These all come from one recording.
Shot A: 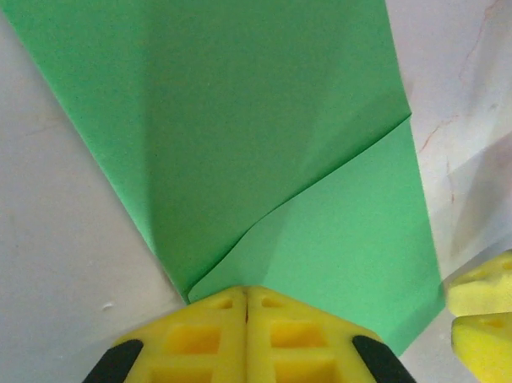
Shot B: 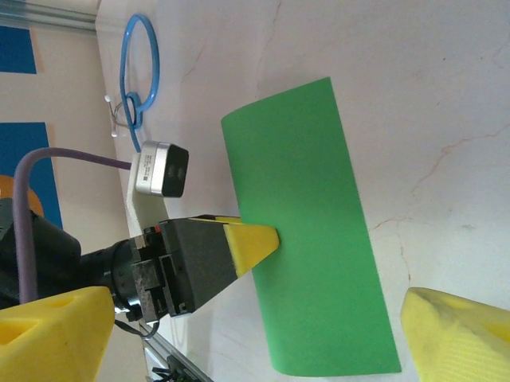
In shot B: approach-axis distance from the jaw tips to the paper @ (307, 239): 12.3 cm
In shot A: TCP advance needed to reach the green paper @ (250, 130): 1.5 cm
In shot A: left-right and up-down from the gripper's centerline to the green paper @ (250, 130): right by 0.1 cm, up by 4.6 cm
